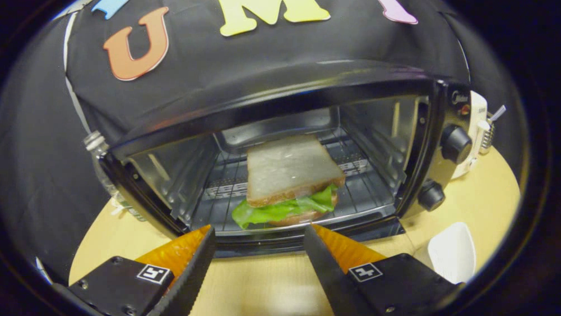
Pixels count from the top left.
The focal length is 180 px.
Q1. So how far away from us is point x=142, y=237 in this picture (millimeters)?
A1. 217 millimeters.

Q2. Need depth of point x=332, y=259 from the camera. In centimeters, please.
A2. 8.6 centimeters.

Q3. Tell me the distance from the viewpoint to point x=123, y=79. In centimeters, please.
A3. 38.2 centimeters.

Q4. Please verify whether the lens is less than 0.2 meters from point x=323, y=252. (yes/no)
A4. Yes.

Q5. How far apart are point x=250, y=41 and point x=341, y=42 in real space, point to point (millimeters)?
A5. 267 millimeters.

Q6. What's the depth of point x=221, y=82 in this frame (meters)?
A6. 0.465 meters.

